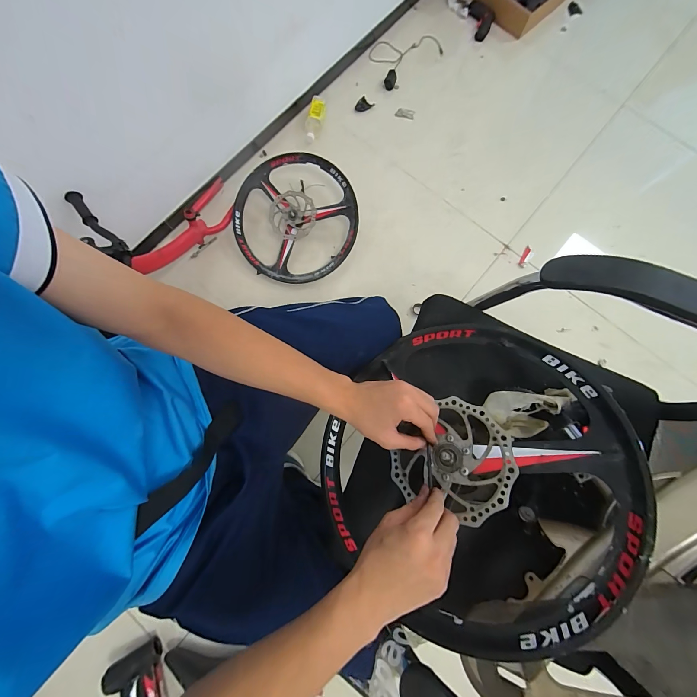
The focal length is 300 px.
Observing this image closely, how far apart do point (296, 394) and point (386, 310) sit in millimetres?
244

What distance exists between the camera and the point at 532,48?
4.100 ft

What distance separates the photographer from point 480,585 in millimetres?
467

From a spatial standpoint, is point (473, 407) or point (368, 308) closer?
point (473, 407)

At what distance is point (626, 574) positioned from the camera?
0.315 meters

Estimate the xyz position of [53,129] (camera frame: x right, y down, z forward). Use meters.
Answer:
(-0.656, -0.487, 0.675)

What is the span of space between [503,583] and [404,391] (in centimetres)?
36.9

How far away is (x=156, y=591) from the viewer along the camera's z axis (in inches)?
15.22

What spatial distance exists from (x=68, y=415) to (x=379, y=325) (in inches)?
15.66

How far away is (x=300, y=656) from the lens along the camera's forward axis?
26.8cm

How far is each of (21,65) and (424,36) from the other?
4.521 ft

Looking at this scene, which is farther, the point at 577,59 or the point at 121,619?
the point at 577,59

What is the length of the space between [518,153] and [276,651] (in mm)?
1519

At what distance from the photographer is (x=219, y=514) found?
0.457 metres

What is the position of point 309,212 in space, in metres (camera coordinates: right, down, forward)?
(-0.126, -0.445, 0.990)

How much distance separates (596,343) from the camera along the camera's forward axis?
969mm

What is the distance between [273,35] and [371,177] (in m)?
0.530

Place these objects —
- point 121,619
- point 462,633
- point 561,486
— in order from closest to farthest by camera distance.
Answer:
point 462,633 < point 561,486 < point 121,619

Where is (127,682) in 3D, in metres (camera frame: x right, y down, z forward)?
(-0.544, 0.822, 0.747)

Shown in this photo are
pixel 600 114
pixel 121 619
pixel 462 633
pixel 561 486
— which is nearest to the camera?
pixel 462 633

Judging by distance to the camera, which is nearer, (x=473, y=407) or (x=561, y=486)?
(x=473, y=407)

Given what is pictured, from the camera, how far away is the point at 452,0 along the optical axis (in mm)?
1303

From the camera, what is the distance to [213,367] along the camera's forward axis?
0.347 meters
